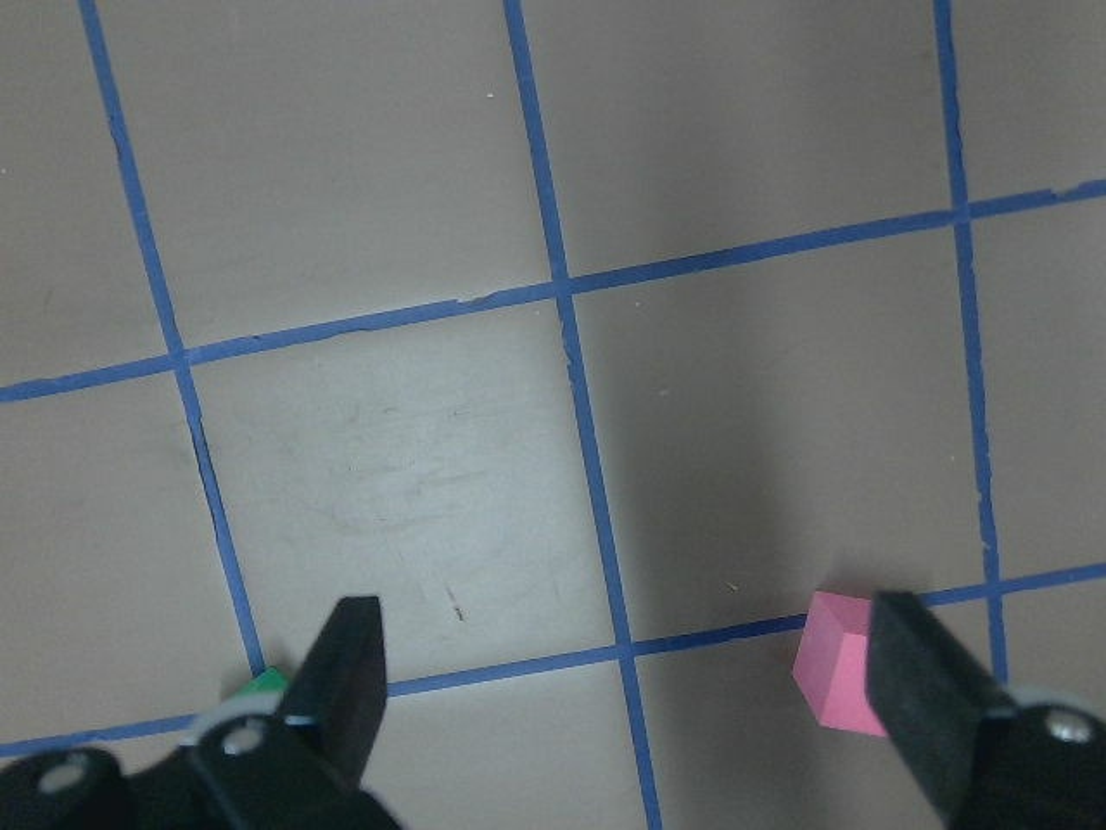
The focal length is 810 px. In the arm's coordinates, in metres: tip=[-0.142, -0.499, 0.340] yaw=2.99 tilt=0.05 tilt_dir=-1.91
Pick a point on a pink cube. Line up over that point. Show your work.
Pink cube: pixel (844, 668)
Going straight down, the gripper lands at: (593, 390)
Error right in the image: about 0.139 m
Error up in the image: about -0.152 m
Image right, in the arm's axes = (cos(yaw), sin(yaw)) = (cos(2.99), sin(2.99)) = (-0.989, 0.151)
Image up, in the arm's axes = (-sin(yaw), cos(yaw)) = (-0.151, -0.989)
Move = error right * image right + error up * image up = 0.139 * (-0.989, 0.151) + (-0.152) * (-0.151, -0.989) = (-0.115, 0.171) m
Goal = tip + move = (-0.142, -0.499) + (-0.115, 0.171) = (-0.257, -0.328) m
Length of the move = sqrt((-0.115)^2 + 0.171^2) = 0.206 m
Lined up already (within 0.02 m)? 0.206 >= 0.02, so no
